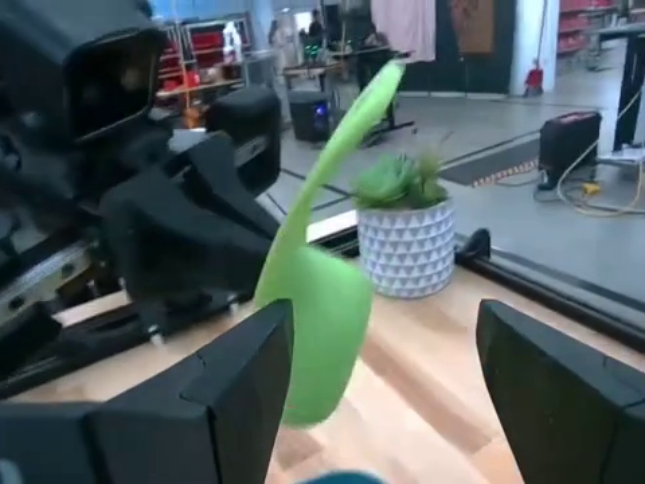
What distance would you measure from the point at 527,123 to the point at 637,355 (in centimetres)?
409.4

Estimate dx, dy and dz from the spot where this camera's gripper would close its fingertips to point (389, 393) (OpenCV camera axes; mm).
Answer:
(52, 134, 332)

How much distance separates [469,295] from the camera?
0.573 m

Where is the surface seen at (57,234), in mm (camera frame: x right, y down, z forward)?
(-107, -3, 181)

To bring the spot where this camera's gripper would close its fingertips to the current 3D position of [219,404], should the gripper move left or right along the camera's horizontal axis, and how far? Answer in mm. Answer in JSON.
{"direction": "left", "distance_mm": 30}

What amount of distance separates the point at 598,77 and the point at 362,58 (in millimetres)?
2234

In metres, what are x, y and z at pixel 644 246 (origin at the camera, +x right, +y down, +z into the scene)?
(1.520, 0.021, 1.965)

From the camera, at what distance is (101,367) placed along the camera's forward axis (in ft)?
1.800

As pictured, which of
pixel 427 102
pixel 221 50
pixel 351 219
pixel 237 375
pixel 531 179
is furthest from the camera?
pixel 427 102

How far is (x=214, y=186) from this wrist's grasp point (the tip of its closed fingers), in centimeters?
11.1

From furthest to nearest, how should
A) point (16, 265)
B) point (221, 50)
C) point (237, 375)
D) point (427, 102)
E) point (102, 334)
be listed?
1. point (427, 102)
2. point (221, 50)
3. point (102, 334)
4. point (16, 265)
5. point (237, 375)

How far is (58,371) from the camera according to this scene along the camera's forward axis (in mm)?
545

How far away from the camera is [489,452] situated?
14.24 inches

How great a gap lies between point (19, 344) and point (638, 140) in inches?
127.04

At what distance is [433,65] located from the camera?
4642 millimetres

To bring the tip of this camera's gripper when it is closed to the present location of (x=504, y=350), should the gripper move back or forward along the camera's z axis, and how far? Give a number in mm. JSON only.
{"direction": "back", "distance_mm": 21}

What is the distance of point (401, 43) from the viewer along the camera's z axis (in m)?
4.367

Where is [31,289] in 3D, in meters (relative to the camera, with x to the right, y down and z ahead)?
(-0.105, 0.017, 0.162)

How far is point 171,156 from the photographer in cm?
19.3

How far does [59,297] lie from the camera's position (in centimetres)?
17.8

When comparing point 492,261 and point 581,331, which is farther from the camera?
point 492,261

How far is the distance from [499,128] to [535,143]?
1.758ft

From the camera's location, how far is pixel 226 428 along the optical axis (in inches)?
2.47

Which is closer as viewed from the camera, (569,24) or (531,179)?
(531,179)

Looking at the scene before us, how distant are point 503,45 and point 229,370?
497.9cm

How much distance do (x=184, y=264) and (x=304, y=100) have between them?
13.692ft

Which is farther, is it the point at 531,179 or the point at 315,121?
the point at 315,121
